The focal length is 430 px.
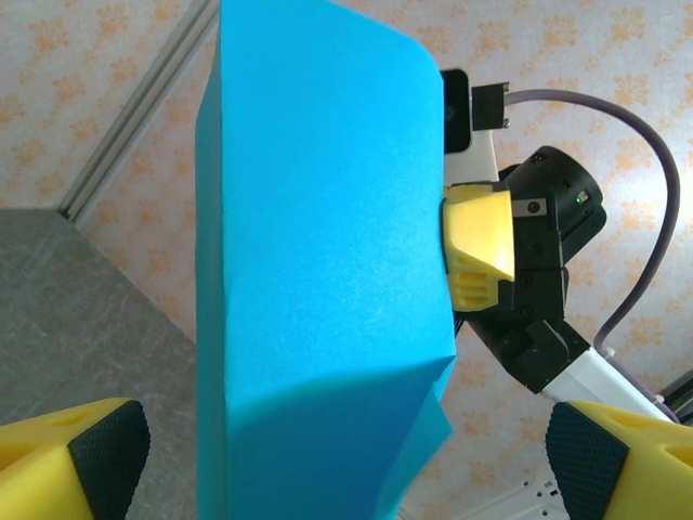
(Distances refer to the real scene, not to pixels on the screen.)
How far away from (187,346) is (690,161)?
2.774 ft

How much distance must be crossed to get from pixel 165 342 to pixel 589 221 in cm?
64.0

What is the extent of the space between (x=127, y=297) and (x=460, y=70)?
68.6 cm

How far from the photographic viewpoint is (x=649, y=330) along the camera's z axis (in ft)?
2.12

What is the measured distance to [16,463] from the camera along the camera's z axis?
0.07 meters

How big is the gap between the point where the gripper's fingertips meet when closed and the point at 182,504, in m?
0.51

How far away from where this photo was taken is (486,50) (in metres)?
0.66

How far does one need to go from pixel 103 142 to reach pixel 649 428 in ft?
2.98

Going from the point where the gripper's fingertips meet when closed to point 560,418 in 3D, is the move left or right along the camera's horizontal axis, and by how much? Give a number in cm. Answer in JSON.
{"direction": "right", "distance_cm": 4.5}

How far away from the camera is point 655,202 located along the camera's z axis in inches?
24.86

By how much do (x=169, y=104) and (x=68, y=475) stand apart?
2.748ft

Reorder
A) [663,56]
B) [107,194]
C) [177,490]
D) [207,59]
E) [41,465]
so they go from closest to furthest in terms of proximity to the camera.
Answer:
[41,465], [177,490], [663,56], [207,59], [107,194]

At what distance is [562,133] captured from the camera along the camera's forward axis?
0.64 metres

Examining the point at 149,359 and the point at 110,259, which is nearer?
the point at 149,359

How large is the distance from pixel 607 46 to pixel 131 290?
2.831 ft

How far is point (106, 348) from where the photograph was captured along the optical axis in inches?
23.76

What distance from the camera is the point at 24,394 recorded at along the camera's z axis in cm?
46.8

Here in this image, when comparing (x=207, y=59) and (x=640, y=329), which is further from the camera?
(x=207, y=59)

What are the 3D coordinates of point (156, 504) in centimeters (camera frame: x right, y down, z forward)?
(-20.8, 27.4, 47.5)

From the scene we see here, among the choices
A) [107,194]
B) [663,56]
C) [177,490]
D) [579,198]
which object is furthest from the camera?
[107,194]

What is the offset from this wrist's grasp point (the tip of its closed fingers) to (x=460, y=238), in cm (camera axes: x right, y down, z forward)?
(3.9, -4.2, 5.0)

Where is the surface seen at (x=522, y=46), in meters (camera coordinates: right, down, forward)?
(0.280, -0.332, 0.652)

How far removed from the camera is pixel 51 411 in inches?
18.68

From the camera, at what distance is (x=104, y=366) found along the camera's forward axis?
22.61 inches

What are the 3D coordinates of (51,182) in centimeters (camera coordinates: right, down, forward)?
(-52.4, -14.2, 76.2)

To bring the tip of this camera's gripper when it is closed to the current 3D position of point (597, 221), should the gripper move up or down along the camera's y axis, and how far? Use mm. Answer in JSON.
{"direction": "up", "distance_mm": 62}

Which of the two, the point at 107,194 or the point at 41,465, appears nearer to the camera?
the point at 41,465
